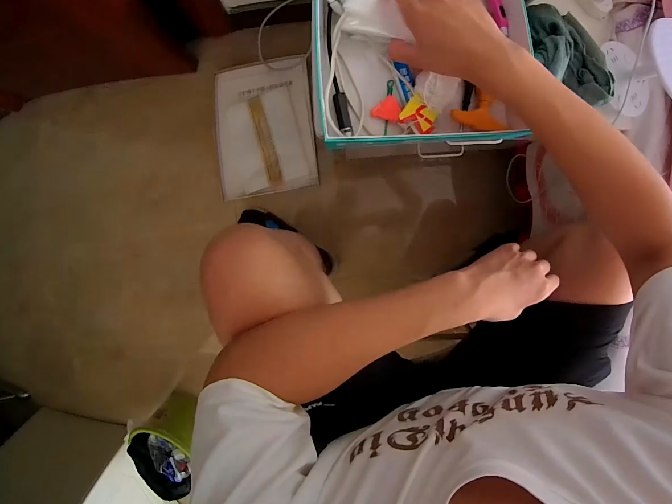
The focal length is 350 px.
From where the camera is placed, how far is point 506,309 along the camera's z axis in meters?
0.344

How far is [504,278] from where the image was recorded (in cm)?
34.4

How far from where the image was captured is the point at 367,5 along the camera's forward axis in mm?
314

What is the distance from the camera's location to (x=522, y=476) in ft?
0.572

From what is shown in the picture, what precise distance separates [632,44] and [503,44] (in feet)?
1.223

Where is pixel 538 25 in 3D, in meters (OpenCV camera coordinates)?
(0.235, -0.281, 0.310)

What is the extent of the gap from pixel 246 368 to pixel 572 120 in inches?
14.44

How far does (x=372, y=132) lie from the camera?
1.204ft

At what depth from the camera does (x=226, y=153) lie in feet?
2.712

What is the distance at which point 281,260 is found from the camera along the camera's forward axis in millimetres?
347

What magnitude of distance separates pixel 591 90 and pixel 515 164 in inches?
16.97

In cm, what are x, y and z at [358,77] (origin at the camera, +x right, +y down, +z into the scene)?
(1.8, -19.6, 36.2)

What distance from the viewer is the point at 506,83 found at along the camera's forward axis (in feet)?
0.797

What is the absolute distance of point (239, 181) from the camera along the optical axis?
2.726 ft

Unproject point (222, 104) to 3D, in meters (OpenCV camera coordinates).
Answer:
(-0.313, -0.366, 0.819)
